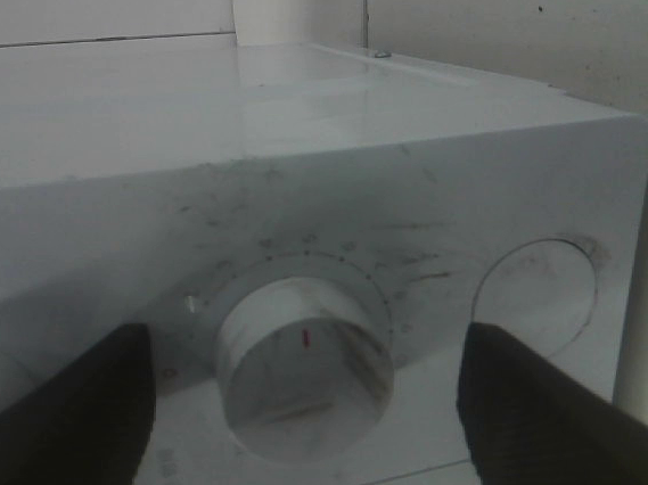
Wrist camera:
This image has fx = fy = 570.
How far must the fingertips go to be at the dial near <304, 369>?
Answer:
Approximately 0.2 inches.
